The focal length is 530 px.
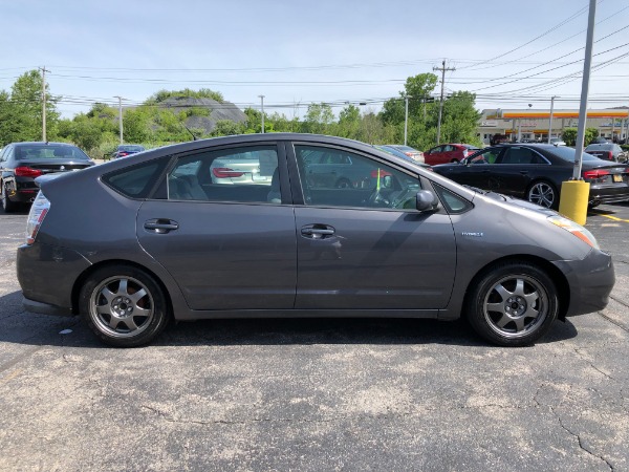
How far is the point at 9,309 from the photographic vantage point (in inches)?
193

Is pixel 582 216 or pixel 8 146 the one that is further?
pixel 8 146

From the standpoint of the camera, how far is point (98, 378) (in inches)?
137

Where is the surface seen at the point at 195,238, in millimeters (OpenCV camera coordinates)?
(-852, 19, 3771)

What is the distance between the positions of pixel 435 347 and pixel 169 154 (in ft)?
8.17

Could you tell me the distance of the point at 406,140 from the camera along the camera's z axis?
67.6 metres

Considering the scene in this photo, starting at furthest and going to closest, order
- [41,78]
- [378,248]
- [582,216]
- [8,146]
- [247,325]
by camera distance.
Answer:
[41,78], [8,146], [582,216], [247,325], [378,248]

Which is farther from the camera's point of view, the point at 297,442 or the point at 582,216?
the point at 582,216

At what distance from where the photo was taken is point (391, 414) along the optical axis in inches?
119

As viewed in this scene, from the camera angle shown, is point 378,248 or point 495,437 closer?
point 495,437

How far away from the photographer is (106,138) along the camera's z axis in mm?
77938

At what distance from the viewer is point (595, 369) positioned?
3.61 m

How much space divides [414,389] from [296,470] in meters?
1.09

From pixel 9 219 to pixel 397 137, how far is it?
67003 millimetres

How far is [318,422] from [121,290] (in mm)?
1825

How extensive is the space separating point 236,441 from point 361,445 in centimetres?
65

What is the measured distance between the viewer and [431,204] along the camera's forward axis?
3.79 metres

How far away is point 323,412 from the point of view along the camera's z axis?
3.04 m

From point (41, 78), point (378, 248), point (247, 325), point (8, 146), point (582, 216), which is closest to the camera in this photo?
point (378, 248)

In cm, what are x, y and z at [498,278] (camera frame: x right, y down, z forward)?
(135, 31, 386)

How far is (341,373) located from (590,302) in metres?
1.98

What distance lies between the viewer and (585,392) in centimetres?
328

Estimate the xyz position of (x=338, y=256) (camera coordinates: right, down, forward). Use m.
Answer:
(0.17, 0.15, 3.79)
